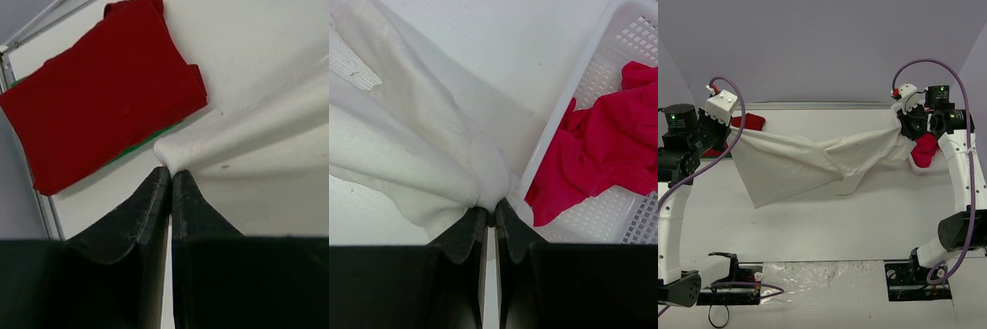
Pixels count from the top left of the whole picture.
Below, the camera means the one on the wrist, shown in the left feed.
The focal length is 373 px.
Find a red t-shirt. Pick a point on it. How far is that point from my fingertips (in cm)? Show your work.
Where the fingertips would meet: pixel (172, 174), depth ≈ 14.9 cm
Red t-shirt: pixel (100, 93), depth ≈ 51.0 cm
Ahead = object depth − fingertip depth = 51.0 − 14.9 = 36.1 cm
Right of the fingertips ≈ -11.2 cm
Down from the fingertips ≈ -7.0 cm
Total distance = √(ahead² + right² + down²) = √(36.1² + (-11.2)² + (-7.0)²) = 38.4 cm
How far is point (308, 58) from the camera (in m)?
0.504
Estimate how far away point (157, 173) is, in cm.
13.4
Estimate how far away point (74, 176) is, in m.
0.513
